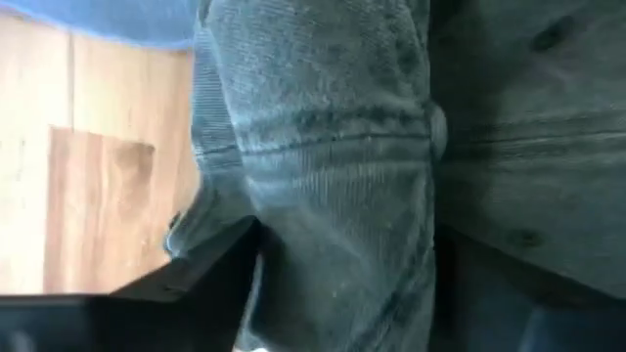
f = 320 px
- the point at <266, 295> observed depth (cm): 9.1
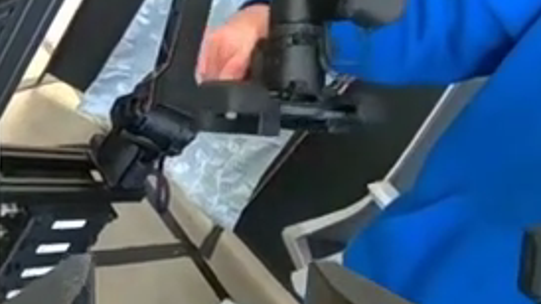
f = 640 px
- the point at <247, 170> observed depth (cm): 265.3
